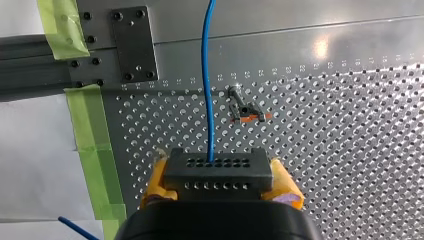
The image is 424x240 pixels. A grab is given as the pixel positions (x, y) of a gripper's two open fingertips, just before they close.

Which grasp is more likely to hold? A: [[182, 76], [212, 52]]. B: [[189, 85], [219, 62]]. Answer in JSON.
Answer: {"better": "B", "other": "slips"}

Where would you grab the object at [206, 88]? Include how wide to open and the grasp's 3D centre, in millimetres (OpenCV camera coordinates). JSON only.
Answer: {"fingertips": [[190, 74], [219, 73]], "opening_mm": 27, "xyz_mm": [-8, -51, 280]}

